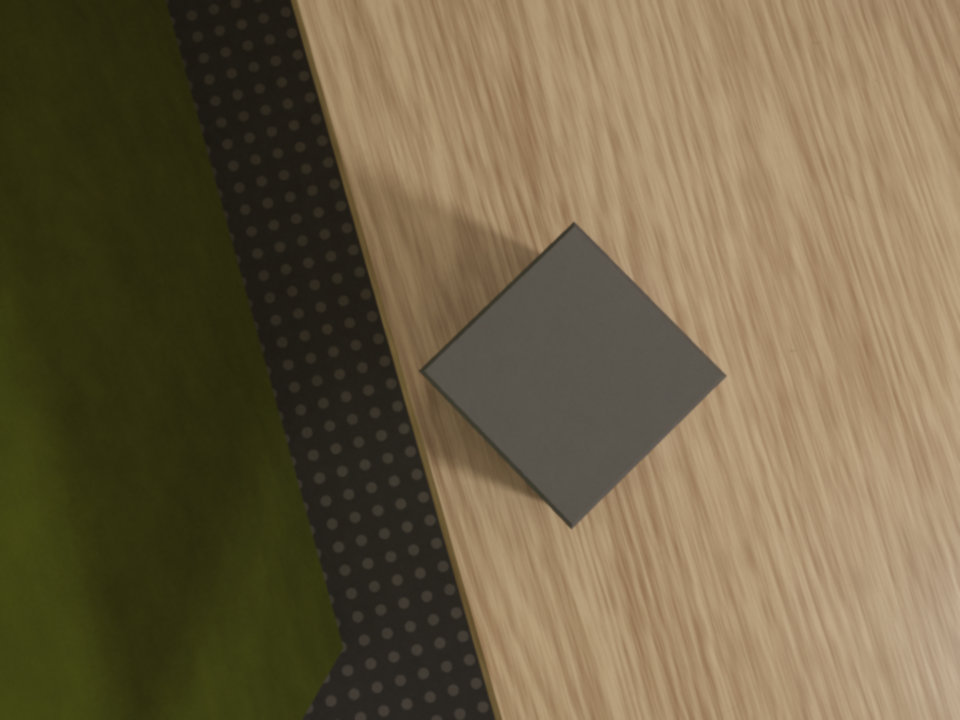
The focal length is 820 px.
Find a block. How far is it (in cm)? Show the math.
Position in the image: (572, 374)
Endpoints: (496, 297), (649, 452)
Span in pixels = √((649 - 496)² + (452 - 297)²) = 218 px
Actual span ≈ 5.0 cm
Distance = focal length × actual span / span in pixels = 820 × 5.0 / 218 = 18.8 cm
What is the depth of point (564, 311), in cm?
19.2
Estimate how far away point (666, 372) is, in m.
0.19
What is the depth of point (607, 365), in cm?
19.1
